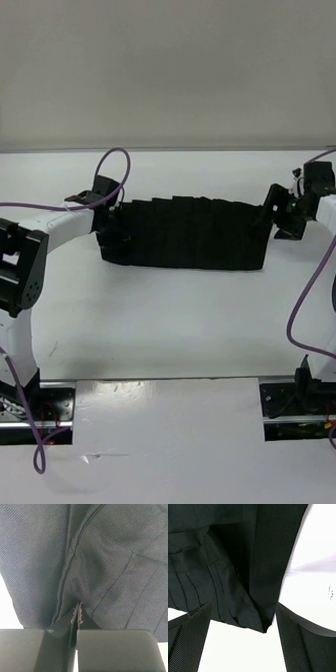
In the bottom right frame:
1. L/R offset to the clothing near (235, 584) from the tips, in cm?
1.3cm left
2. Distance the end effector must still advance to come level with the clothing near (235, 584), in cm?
Approximately 4.6cm
